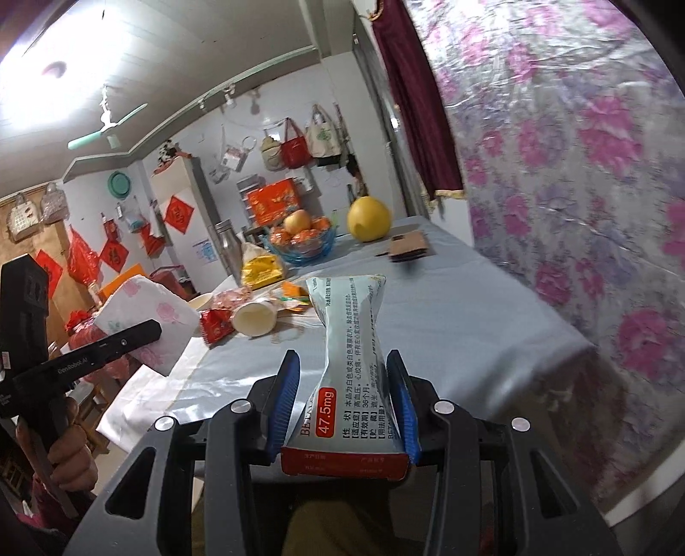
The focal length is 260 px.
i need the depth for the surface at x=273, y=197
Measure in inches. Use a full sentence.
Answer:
The camera is separated from the surface at x=273, y=197 by 88.8 inches.
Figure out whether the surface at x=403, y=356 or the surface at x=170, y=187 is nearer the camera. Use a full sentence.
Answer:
In the comparison between the surface at x=170, y=187 and the surface at x=403, y=356, the closer to the camera is the surface at x=403, y=356.
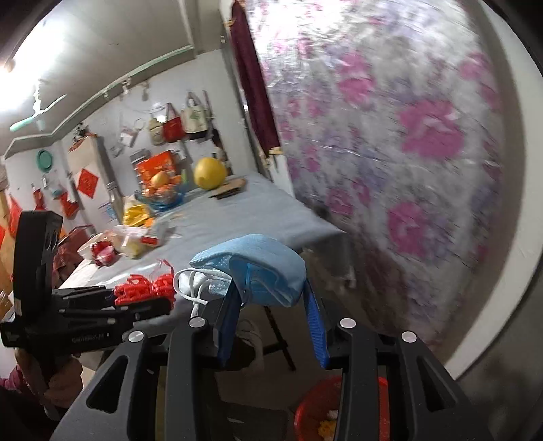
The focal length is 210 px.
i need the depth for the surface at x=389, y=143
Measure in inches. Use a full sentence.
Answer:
The camera is separated from the surface at x=389, y=143 by 10.7 inches.
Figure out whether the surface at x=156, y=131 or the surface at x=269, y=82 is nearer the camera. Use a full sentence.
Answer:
In the comparison between the surface at x=269, y=82 and the surface at x=156, y=131, the closer to the camera is the surface at x=269, y=82.
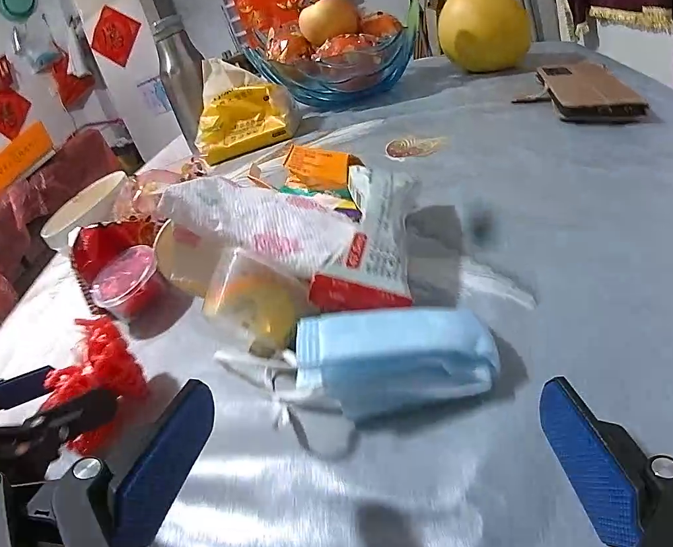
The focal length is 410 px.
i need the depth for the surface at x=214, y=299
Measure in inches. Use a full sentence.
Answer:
The camera is separated from the surface at x=214, y=299 by 7.3 inches.
